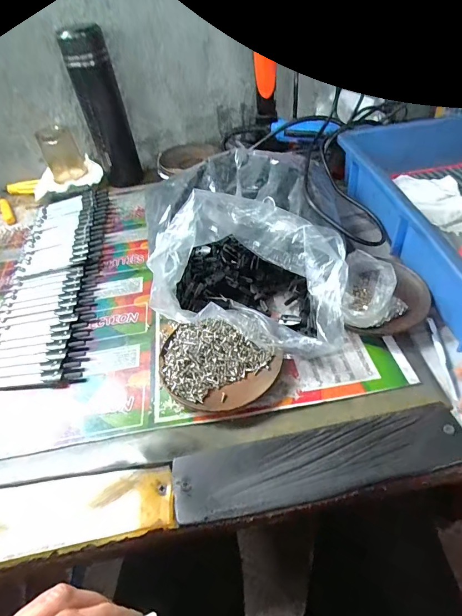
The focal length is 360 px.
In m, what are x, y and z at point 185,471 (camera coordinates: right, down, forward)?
(-0.036, 0.127, 0.283)

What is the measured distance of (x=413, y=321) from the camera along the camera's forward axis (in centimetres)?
36.7

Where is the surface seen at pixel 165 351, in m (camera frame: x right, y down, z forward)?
(-0.064, 0.042, 0.355)

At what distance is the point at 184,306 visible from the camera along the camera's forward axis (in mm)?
394

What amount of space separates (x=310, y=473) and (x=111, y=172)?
564mm

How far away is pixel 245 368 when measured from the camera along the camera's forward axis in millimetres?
342

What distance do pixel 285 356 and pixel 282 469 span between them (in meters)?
0.098

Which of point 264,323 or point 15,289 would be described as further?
point 15,289

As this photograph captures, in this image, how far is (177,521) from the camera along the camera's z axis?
0.260 metres

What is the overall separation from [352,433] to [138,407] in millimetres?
187

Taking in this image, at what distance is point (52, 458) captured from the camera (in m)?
0.308

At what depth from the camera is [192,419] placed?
12.65 inches

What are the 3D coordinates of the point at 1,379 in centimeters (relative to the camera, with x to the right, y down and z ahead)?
(-23.2, 7.3, 36.9)

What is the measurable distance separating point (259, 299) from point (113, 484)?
0.231m

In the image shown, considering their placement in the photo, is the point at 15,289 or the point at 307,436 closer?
the point at 307,436

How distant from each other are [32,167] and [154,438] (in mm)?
558

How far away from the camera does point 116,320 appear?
41.6 centimetres

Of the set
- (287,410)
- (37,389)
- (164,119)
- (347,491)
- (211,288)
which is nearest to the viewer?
(347,491)

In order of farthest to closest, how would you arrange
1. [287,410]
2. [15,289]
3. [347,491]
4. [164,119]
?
[164,119] → [15,289] → [287,410] → [347,491]

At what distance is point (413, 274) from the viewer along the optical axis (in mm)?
395

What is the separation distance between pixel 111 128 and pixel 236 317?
1.353 ft

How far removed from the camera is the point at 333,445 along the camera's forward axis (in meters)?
0.286

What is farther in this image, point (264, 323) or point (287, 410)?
point (264, 323)
